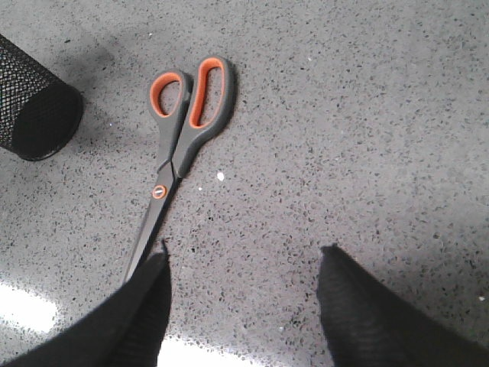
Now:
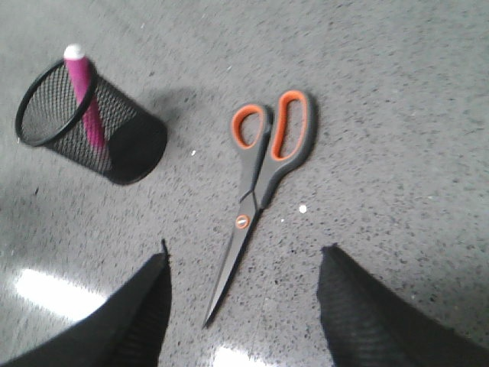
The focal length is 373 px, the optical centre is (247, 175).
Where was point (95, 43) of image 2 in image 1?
[7, 7]
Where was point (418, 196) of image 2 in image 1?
[326, 159]
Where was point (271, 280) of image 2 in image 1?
[188, 249]
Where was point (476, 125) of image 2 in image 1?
[380, 90]
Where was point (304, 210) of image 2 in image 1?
[222, 178]
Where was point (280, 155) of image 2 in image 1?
[199, 123]
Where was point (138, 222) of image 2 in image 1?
[51, 199]
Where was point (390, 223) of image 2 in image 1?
[300, 185]
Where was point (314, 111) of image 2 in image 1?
[233, 79]
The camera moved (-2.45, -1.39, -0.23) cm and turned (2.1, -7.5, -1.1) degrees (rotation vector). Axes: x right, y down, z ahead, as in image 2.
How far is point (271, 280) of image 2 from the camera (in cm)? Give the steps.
In image 1: (188, 249)
Lens distortion: small
With the camera's turn undone = (188, 249) rotated by (-2.1, 7.5, 1.1) degrees = (236, 262)
Parallax in x = 236 - 271 = -35 px
Pixels from centre = 236 - 247 = -11 px
Depth = (focal length * move right - pixels from centre * move ahead) / parallax = (373 * (-2.45) - (-11) * (-0.23)) / (-35) = (-913.85 - 2.53) / (-35) = -916.38 / (-35) = 26.2 cm
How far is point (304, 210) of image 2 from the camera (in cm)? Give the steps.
In image 1: (222, 178)
Lens distortion: small
With the camera's turn undone = (222, 178) rotated by (-2.1, 7.5, 1.1) degrees = (271, 192)
Parallax in x = 271 - 304 = -33 px
Pixels from centre = 271 - 247 = 24 px
Depth = (focal length * move right - pixels from centre * move ahead) / parallax = (373 * (-2.45) - 24 * (-0.23)) / (-33) = (-913.85 - (-5.52)) / (-33) = -908.33 / (-33) = 27.5 cm
